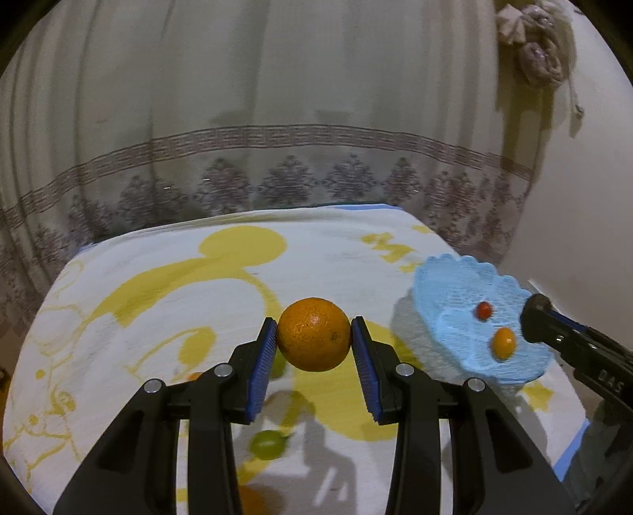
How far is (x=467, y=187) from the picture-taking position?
0.568 m

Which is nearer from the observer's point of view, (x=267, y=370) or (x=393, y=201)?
(x=267, y=370)

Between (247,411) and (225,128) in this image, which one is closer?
(247,411)

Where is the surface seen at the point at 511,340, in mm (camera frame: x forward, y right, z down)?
(211, 241, 97)

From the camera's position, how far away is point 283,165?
506 mm

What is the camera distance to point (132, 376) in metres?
0.190

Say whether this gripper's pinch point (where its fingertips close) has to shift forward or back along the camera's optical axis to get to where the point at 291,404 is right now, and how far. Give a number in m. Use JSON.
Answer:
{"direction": "forward", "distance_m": 0.072}

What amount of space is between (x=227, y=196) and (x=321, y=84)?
33.0cm

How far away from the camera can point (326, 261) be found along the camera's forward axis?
37.8 centimetres

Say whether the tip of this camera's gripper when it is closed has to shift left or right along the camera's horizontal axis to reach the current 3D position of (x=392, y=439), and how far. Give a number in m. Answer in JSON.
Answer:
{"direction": "right", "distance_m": 0.073}

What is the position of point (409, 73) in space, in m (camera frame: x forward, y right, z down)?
(0.432, 0.236, -0.463)

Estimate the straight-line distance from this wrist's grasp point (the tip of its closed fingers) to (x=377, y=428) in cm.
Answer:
14.4

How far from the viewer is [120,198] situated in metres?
0.410

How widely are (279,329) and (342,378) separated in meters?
0.151

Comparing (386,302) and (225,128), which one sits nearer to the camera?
(386,302)

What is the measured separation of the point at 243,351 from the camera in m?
0.092

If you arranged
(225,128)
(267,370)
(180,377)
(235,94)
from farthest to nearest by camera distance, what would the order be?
(225,128) > (235,94) > (180,377) > (267,370)

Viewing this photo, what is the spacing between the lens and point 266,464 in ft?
0.495

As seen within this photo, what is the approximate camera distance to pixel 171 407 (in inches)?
2.36

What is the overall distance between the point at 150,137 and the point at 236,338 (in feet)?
1.399

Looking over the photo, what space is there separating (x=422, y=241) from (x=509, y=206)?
69.7 centimetres

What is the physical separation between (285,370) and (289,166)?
42.7 cm

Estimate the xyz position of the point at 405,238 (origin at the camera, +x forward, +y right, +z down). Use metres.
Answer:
(0.433, 0.172, -0.043)

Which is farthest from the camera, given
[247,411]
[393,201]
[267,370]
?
[393,201]

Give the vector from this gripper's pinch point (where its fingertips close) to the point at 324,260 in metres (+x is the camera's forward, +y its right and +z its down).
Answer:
(0.250, 0.016, -0.036)

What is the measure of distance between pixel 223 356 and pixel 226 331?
1.36 inches

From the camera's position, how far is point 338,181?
1.903 ft
